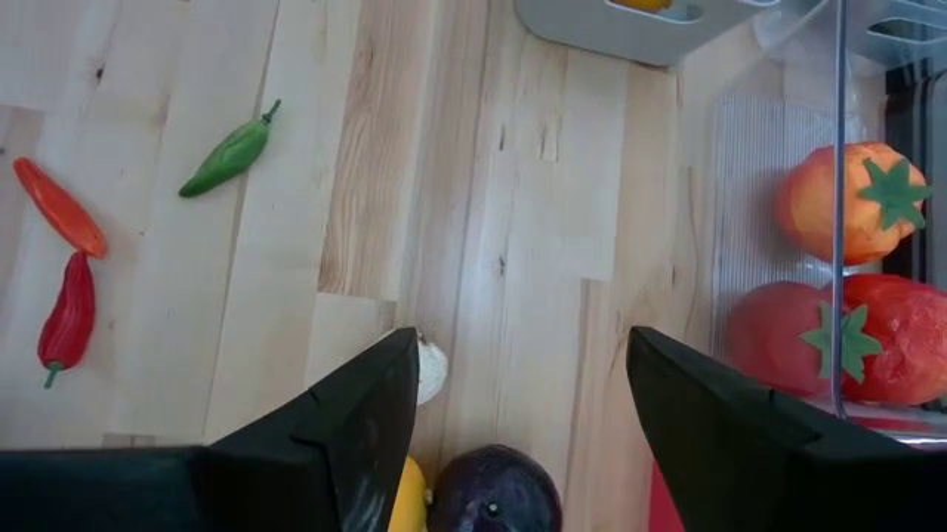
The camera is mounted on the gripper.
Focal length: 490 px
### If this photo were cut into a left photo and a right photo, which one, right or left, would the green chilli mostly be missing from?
right

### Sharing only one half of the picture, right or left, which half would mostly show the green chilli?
left

